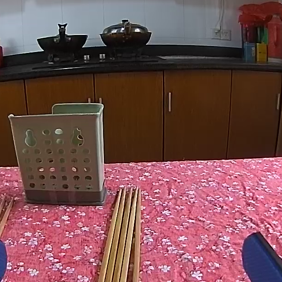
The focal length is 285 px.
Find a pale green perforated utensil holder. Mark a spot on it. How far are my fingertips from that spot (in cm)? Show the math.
Where the fingertips would meet: at (127, 234), depth ≈ 12.9 cm
Pale green perforated utensil holder: at (61, 157), depth ≈ 38.8 cm
Ahead = object depth − fingertip depth = 38.8 − 12.9 = 25.9 cm
Right of the fingertips ≈ -8.9 cm
Down from the fingertips ≈ -3.6 cm
Total distance = √(ahead² + right² + down²) = √(25.9² + (-8.9)² + (-3.6)²) = 27.6 cm
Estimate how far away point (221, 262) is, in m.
0.288
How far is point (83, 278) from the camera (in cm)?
27.5
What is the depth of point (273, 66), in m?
1.489
